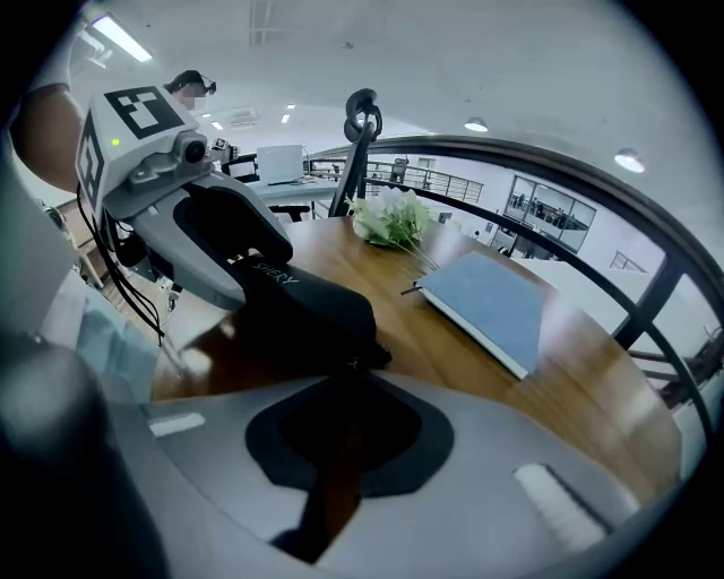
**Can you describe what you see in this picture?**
A wooden table holds a black pouch, a blue book and some white flowers, with a second gripper bearing black-and-white markers reaching in from the left and a railing and a large bright indoor space behind.

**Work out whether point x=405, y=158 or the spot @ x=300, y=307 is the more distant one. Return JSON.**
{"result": "point x=405, y=158"}

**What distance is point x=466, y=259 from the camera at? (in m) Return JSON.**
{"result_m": 0.261}

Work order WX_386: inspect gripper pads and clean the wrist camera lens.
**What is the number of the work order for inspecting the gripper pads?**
The work order number is WX_386.

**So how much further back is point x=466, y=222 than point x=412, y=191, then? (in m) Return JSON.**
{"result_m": 4.757}

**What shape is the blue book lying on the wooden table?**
The book is rectangular.

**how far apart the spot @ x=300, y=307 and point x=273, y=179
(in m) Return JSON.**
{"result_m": 1.209}

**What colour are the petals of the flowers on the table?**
White

